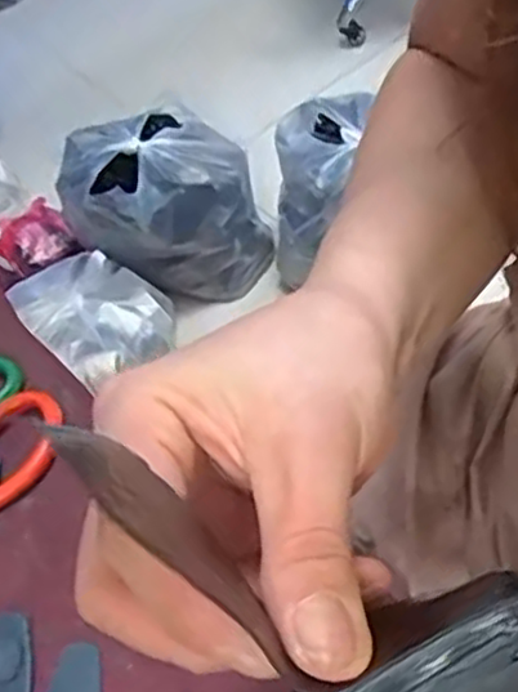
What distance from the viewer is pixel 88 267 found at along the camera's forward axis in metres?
1.335

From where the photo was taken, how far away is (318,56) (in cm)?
211.9

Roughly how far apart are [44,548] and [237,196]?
3.292 feet

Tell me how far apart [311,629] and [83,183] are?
1.245 meters

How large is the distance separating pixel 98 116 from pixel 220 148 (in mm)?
938

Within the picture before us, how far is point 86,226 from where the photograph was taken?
136.8 centimetres

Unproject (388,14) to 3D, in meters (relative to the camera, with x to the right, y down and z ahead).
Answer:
(0.274, -0.673, 1.808)

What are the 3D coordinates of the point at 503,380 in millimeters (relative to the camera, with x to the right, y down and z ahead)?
(133, 20, 443)

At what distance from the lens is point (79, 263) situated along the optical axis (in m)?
1.381

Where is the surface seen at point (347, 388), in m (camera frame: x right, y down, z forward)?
(0.022, 0.011, 0.203)

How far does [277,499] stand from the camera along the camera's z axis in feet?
0.612

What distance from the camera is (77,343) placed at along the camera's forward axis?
1.275m

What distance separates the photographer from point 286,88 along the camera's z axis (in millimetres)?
2097

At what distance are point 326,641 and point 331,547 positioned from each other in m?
0.023

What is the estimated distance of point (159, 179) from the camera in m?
1.327

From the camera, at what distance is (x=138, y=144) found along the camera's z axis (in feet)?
4.491
